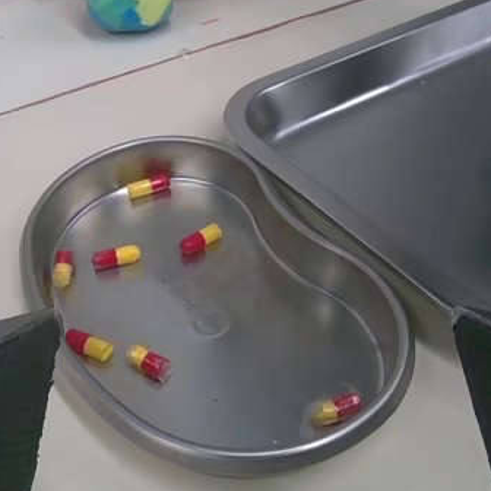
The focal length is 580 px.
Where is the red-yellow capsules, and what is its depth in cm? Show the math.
Location: (116, 259)
Edges: (92, 262), (139, 253)
Span in the image = √((139 - 92)² + (262 - 253)²) = 48 px
Real span ≈ 2.1 cm
Depth = focal length · real span / span in the image = 580 · 2.1 / 48 = 25.4 cm
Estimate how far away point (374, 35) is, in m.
0.348
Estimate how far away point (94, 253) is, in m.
0.251
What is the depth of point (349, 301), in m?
0.222
